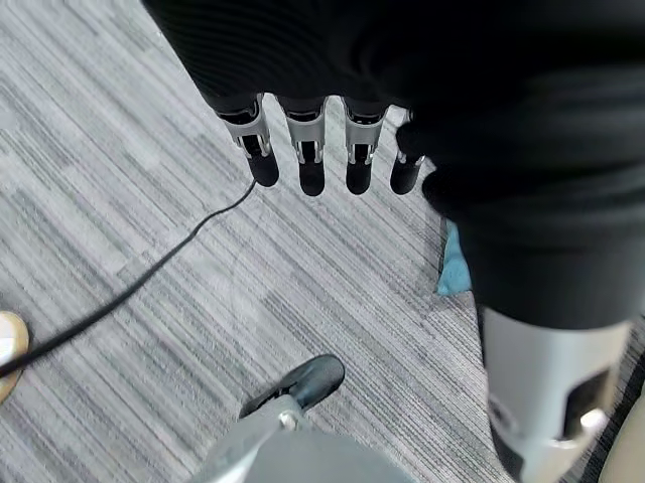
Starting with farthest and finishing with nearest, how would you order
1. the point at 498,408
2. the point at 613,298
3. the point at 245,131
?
1. the point at 245,131
2. the point at 498,408
3. the point at 613,298

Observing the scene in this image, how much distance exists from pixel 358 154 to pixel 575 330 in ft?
0.44

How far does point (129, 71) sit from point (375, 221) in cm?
63.1

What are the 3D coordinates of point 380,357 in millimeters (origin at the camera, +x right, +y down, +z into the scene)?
(93, 180, 578)

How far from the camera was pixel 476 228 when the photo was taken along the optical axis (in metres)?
0.06

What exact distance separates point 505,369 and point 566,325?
0.02 m

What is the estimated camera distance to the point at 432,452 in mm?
551

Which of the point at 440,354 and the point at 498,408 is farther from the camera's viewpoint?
the point at 440,354

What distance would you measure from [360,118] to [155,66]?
77.2 centimetres

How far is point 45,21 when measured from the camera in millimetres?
711

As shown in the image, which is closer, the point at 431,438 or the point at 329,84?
the point at 329,84

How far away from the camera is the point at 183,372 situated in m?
0.57

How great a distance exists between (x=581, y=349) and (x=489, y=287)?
0.02 m

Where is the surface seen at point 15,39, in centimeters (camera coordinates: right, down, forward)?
(-71.0, -49.8, 69.4)

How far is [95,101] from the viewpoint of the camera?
67.3 cm

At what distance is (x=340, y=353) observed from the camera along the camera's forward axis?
577mm

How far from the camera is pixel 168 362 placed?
568mm

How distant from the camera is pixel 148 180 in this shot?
0.64 meters

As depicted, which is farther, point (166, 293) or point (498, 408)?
point (166, 293)

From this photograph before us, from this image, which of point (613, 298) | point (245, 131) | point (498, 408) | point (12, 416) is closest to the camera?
point (613, 298)

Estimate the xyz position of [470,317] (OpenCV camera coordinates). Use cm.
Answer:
(27.0, 11.1, 60.7)

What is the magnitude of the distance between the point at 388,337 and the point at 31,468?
64.6 cm

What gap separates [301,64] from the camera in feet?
0.25
